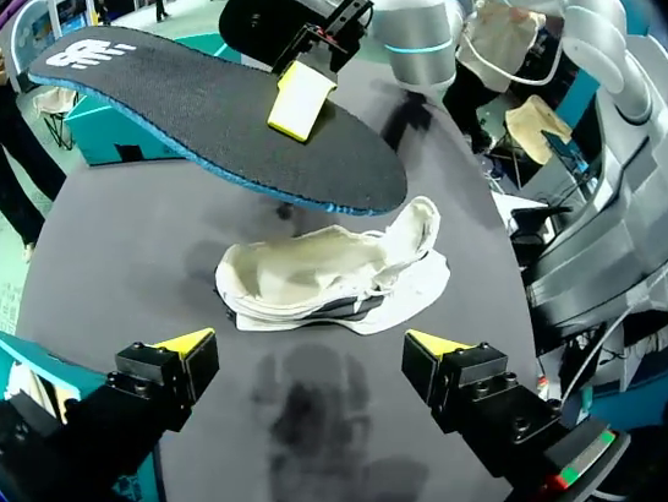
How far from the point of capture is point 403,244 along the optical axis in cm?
24.8

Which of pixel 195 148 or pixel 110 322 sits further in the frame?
pixel 110 322

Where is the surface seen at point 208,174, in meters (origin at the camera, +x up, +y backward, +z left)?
(0.130, -0.394, 0.215)

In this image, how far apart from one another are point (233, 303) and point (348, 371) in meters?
0.164

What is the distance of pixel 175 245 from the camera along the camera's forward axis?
328 mm

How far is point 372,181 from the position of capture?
0.452 ft

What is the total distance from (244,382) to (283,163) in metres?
0.268

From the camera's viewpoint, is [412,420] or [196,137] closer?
[196,137]

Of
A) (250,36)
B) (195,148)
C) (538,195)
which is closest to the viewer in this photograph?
(195,148)

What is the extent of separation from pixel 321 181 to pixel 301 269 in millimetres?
178

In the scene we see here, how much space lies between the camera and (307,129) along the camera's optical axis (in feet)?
0.382

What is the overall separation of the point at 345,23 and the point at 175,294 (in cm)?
35.4

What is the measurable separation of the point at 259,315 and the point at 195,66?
0.725 ft

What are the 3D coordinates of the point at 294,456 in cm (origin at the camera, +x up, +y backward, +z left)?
(-24.6, -23.6, 4.4)

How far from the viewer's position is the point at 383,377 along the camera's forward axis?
0.299 meters

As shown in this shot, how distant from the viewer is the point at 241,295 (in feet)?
0.743

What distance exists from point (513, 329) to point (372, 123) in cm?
51.1

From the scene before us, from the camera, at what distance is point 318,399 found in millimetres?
275

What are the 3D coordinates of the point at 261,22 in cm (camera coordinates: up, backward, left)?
(17.3, -13.3, 5.3)

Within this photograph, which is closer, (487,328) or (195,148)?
(195,148)

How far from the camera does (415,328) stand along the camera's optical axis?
0.335m

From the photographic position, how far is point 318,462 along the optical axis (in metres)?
0.236

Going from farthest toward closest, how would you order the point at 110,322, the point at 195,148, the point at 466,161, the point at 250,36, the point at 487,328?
the point at 466,161
the point at 487,328
the point at 110,322
the point at 250,36
the point at 195,148
